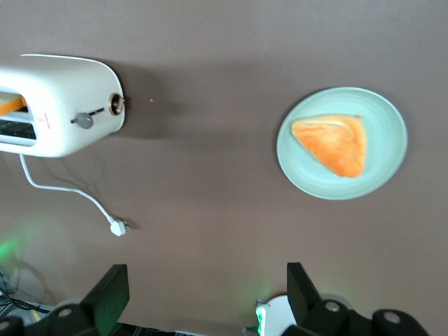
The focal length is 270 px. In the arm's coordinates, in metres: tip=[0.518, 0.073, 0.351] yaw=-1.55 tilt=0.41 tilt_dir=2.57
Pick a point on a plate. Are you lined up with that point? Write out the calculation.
Plate: pixel (385, 126)
Going straight down, the gripper lands at: (270, 108)
Error right in the image ≈ 0.183 m
Error up in the image ≈ -0.020 m
Image right, in the arm's axes = (cos(yaw), sin(yaw)) = (cos(-1.55), sin(-1.55)) = (0.021, -1.000)
Image up, in the arm's axes = (-sin(yaw), cos(yaw)) = (1.000, 0.021)
Move = error right × image right + error up × image up = 0.183 × (0.021, -1.000) + (-0.020) × (1.000, 0.021) = (-0.016, -0.183) m
New position = tip + move = (0.518, 0.073) + (-0.016, -0.183) = (0.502, -0.110) m
Length of the move = √((-0.016)² + (-0.183)²) = 0.184 m
Lined up (within 0.02 m)? 0.184 ≥ 0.02, so no
